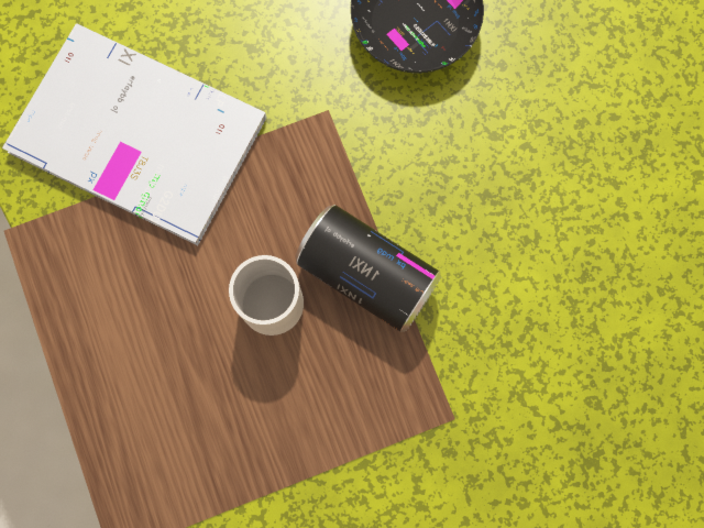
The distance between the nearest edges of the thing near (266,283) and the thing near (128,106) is 6.1 cm.
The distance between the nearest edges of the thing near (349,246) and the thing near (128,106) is 9.5 cm.
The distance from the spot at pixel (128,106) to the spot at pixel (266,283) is 22.1 cm.
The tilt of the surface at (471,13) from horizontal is 47 degrees.
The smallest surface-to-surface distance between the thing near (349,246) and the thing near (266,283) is 1.0 cm.
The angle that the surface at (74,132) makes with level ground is 0 degrees.
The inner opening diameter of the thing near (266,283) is 5.4 cm.
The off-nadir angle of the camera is 11 degrees.
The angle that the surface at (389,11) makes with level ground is 0 degrees.
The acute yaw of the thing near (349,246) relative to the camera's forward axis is 57 degrees.
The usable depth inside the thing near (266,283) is 7.4 cm.
